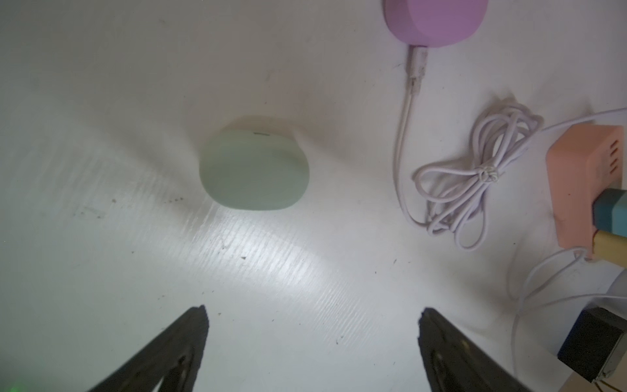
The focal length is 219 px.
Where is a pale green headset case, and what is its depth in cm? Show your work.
Location: (253, 166)
Opposite edges: (200, 166), (309, 173)
Apparent span = √((309 - 200)² + (173 - 166)²) = 109 px
Real span ≈ 5.6 cm
Distance = focal length · real span / apparent span = 219 · 5.6 / 109 = 11.3 cm
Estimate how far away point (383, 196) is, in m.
0.175
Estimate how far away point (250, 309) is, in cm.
16.4
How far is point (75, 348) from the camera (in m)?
0.132
